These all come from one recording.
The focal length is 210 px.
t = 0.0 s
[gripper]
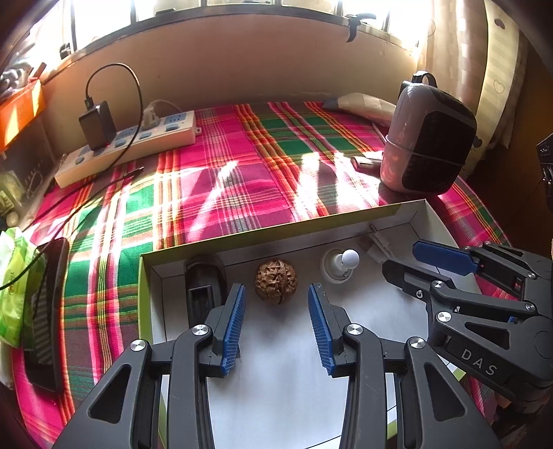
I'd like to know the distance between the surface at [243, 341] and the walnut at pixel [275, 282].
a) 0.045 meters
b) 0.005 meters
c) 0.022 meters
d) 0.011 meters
a
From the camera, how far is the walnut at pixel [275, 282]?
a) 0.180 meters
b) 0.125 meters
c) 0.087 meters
b
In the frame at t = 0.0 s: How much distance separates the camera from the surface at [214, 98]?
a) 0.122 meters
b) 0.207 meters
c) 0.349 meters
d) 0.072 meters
c
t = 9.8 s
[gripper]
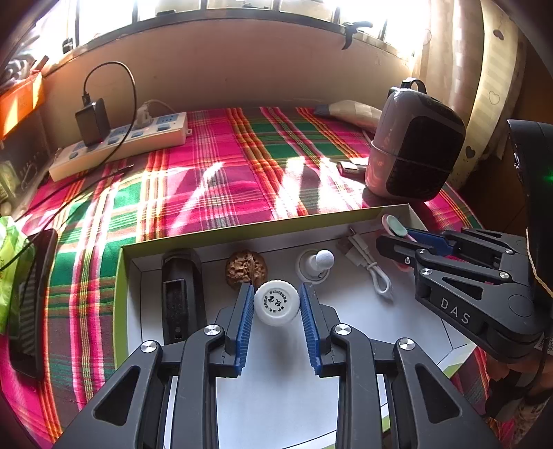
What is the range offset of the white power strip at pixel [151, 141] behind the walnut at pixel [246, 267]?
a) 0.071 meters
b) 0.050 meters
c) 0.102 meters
c
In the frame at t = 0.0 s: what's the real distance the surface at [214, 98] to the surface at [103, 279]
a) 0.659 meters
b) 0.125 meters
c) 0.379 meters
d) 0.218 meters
c
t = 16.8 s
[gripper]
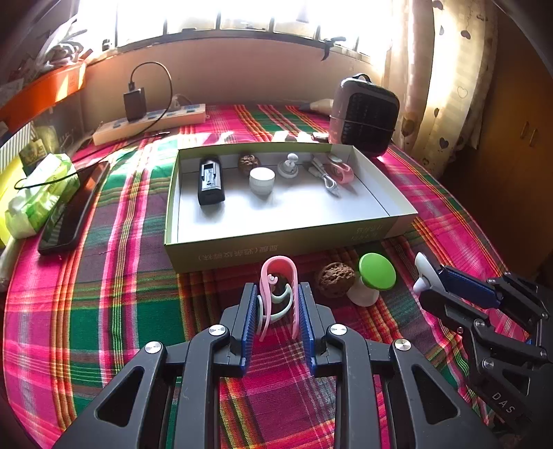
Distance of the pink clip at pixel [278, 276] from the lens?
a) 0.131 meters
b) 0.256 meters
a
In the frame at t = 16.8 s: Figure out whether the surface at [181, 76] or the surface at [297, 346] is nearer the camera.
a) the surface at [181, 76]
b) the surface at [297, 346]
b
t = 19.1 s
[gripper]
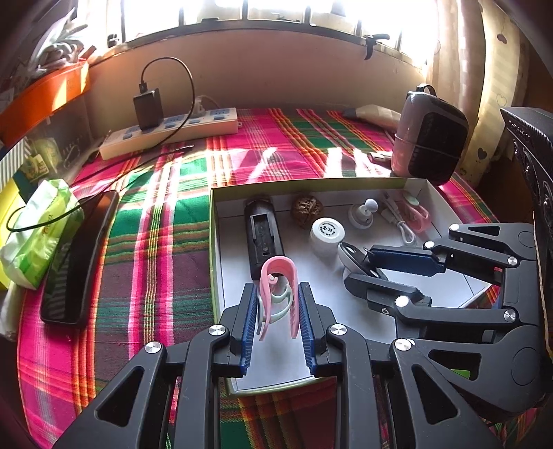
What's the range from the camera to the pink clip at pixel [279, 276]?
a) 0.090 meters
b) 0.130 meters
b
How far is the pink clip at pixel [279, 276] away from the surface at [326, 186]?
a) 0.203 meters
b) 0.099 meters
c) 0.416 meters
b
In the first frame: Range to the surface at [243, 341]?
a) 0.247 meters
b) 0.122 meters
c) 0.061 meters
b
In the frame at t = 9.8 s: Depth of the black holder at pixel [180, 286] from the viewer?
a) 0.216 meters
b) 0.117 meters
b
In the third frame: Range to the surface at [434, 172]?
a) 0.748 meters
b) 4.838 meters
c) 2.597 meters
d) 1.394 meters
a
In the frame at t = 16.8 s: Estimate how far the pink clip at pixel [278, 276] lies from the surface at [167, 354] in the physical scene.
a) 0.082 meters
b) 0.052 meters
a
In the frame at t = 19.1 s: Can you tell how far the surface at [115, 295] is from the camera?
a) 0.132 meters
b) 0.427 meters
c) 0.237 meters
a
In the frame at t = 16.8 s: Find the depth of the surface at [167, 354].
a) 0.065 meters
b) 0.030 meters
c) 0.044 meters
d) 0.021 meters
a
